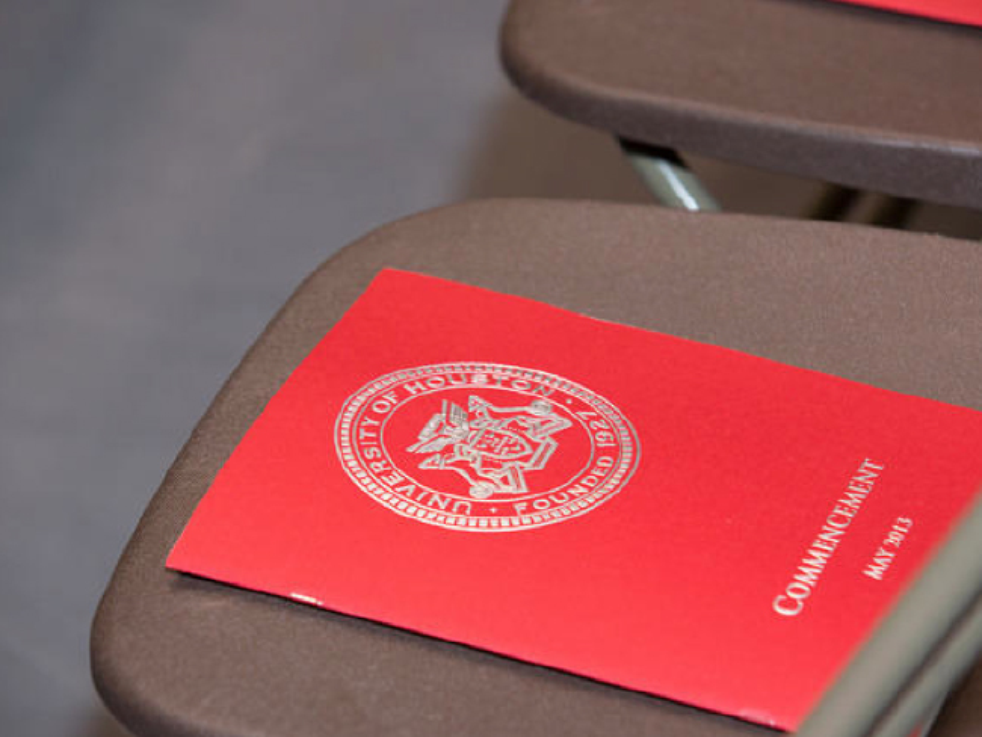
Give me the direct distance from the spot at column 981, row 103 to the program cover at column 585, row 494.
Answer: about 0.298 m
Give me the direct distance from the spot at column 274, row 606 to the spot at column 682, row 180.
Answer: about 0.324 m
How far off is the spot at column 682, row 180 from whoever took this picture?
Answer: about 0.860 m
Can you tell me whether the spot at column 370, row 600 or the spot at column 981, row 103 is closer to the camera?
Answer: the spot at column 370, row 600
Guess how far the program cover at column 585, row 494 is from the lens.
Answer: about 0.617 m
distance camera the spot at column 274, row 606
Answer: about 0.596 m
